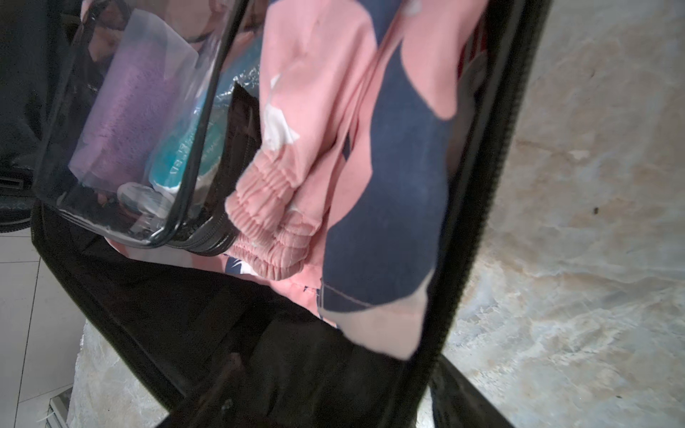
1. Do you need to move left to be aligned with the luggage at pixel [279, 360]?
Yes.
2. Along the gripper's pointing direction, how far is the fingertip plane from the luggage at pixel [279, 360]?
0.022 m in the pointing direction.
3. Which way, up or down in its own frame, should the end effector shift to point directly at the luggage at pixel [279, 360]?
It's down in the gripper's frame.
